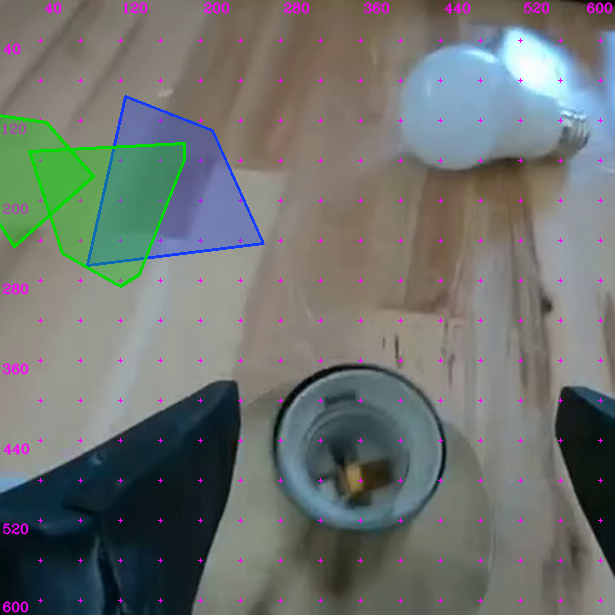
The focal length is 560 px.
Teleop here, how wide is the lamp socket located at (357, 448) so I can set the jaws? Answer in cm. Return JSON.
{"result_cm": 4.0}
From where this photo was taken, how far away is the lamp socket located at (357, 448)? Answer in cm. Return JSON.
{"result_cm": 13.1}
